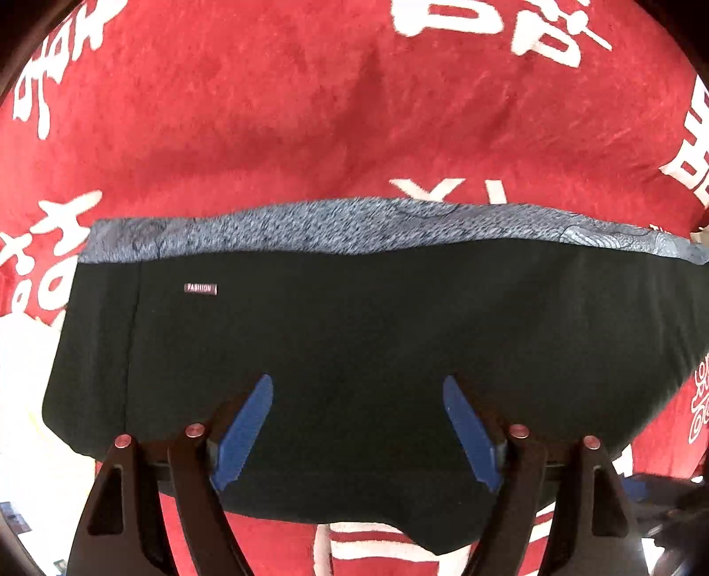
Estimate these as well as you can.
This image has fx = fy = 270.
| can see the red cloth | Yes. |
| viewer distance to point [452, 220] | 6.9 inches. |
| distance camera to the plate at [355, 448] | Not in the image. |
